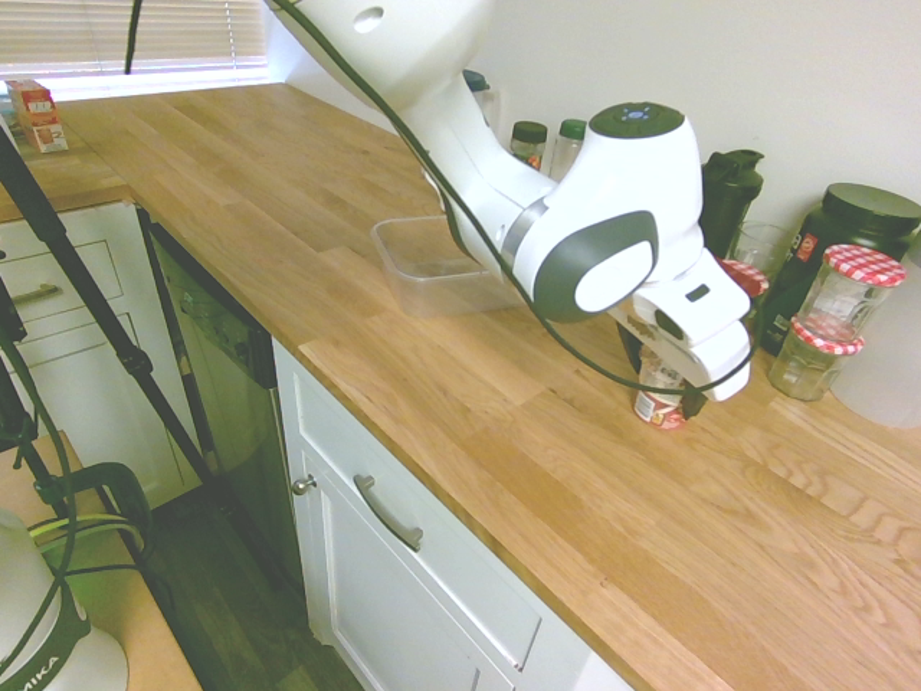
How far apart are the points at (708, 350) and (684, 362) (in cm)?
5.2
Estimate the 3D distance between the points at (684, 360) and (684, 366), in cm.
0.9
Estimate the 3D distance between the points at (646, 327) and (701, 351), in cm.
8.9
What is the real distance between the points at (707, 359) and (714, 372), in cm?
1.5
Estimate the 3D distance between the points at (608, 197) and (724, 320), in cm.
15.0
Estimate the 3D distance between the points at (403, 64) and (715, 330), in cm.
32.6
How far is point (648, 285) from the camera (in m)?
0.48
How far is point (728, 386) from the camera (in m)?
0.50
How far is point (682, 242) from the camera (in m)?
0.45
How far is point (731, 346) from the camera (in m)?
0.47
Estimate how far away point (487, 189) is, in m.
0.47
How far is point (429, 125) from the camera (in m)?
0.41
